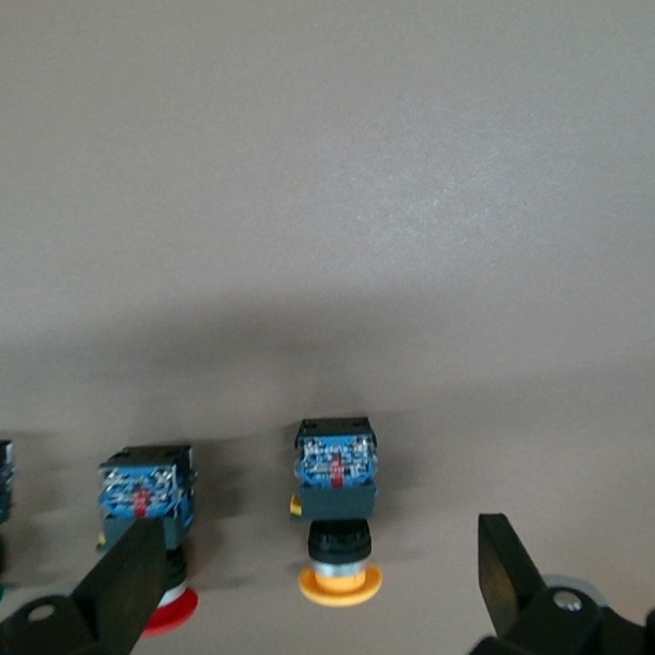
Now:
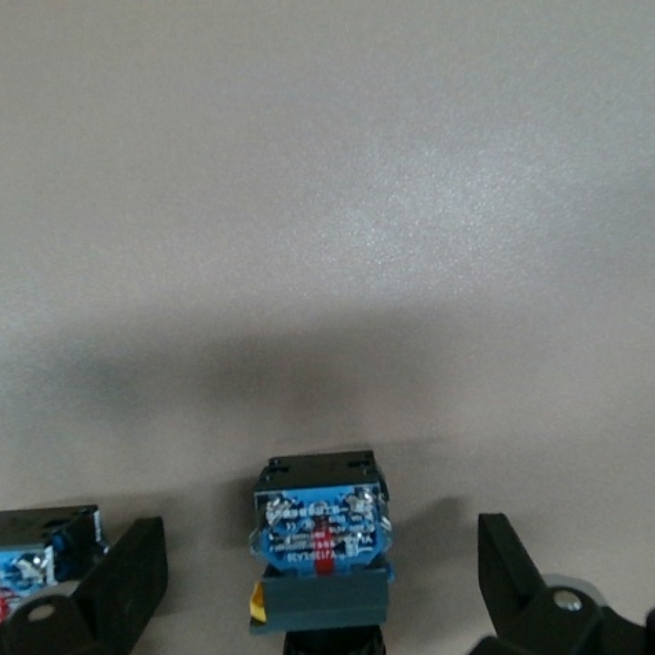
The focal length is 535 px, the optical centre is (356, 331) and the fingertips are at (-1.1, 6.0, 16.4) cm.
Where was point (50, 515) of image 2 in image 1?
[164, 449]
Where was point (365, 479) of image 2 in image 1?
[363, 433]
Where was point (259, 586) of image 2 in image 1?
[296, 495]
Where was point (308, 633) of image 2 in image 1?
[325, 522]
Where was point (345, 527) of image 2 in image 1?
[350, 460]
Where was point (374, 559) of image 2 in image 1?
[367, 479]
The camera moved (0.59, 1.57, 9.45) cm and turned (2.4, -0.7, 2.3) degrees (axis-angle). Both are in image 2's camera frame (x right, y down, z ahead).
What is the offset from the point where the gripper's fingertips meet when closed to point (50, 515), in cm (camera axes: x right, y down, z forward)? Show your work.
Same point in image 1: (164, 449)
Lens distortion: small
Without the rotation = (164, 449) rotated by (-2.4, 0.7, -2.3) degrees = (175, 480)
Parallax in x = 175 - 50 = 125 px
Pixels from centre = 175 - 356 = -181 px
Depth = (focal length × move right - pixels from centre × move ahead) / parallax = (535 × 0.59 - (-181) × 9.45) / 125 = (315.65 - (-1710.45)) / 125 = 2026.1 / 125 = 16.2 cm
Right of the camera ≈ -9.4 cm
Down from the camera ≈ 5.7 cm
Offset = (right, down, depth) - fingertips = (-9.4, 5.7, 16.2) - (-1.1, 6.0, 16.4) = (-8.3, -0.3, -0.2) cm
If I closed now, would that point be between the fingertips? no
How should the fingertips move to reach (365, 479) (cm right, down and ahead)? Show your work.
Same point in image 1: (363, 433)
Lens distortion: small
Without the rotation = (363, 433) rotated by (-2.4, 0.7, -2.3) degrees = (374, 456)
Parallax in y = 456 - 479 = -23 px
Pixels from centre = 456 - 331 = 125 px
Depth = (focal length × move down - pixels from centre × move ahead) / parallax = (535 × 1.57 - 125 × 9.45) / (-23) = (839.95 - 1181.25) / (-23) = -341.3 / (-23) = 14.8 cm
Right of the camera = (x - centre x) × depth / focal length = (365 - 356) × 14.8 / 535 = 0.2 cm
Down from the camera = (y - centre y) × depth / focal length = (479 - 331) × 14.8 / 535 = 4.1 cm
Offset = (right, down, depth) - fingertips = (0.2, 4.1, 14.8) - (-1.1, 6.0, 16.4) = (1.3, -1.9, -1.6) cm
If I closed now, would that point be between the fingertips? no
